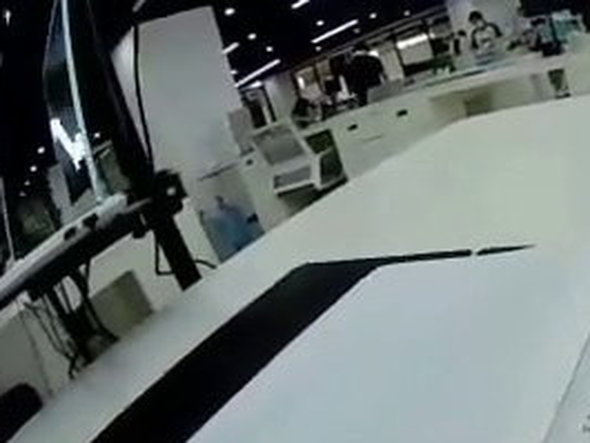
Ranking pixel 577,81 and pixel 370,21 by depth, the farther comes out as pixel 370,21.
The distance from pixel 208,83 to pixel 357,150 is 2.64 m.
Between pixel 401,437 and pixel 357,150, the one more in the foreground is pixel 401,437.
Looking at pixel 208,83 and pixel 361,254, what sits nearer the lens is pixel 361,254.
